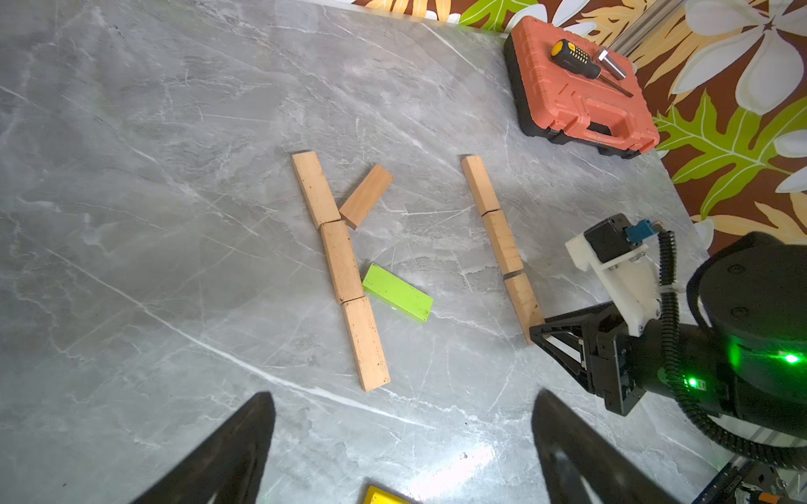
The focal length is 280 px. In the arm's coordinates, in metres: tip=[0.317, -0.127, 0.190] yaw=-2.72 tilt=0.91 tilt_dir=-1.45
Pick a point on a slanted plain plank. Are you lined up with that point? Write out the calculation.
Slanted plain plank: at (354, 211)
Where the gripper would land if lowered straight down: (330, 385)
Error right in the picture ≈ 0.008 m
Error up in the picture ≈ 0.157 m
Picture right, in the arm's axes = (cos(yaw), sin(yaw)) = (cos(-2.72), sin(-2.72)) = (-0.912, -0.409)
Picture up, in the arm's axes = (-sin(yaw), cos(yaw)) = (0.409, -0.912)
Move = error right × picture right + error up × picture up = 0.008 × (-0.912, -0.409) + 0.157 × (0.409, -0.912) = (0.057, -0.146) m
Target = tip + move = (0.317, -0.127) + (0.057, -0.146) = (0.374, -0.273) m
Length of the move = √(0.057² + (-0.146)²) = 0.157 m
Lined up (within 0.02 m)? 0.157 ≥ 0.02, so no
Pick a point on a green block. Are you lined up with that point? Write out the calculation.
Green block: at (382, 284)
Where the gripper would land if lowered straight down: (330, 385)
Error right in the picture ≈ 0.041 m
Error up in the picture ≈ 0.087 m
Picture right, in the arm's axes = (cos(yaw), sin(yaw)) = (cos(-2.72), sin(-2.72)) = (-0.912, -0.409)
Picture up, in the arm's axes = (-sin(yaw), cos(yaw)) = (0.409, -0.912)
Move = error right × picture right + error up × picture up = 0.041 × (-0.912, -0.409) + 0.087 × (0.409, -0.912) = (-0.002, -0.096) m
Target = tip + move = (0.317, -0.127) + (-0.002, -0.096) = (0.315, -0.223) m
Length of the move = √((-0.002)² + (-0.096)²) = 0.096 m
Lined up (within 0.02 m)? 0.096 ≥ 0.02, so no
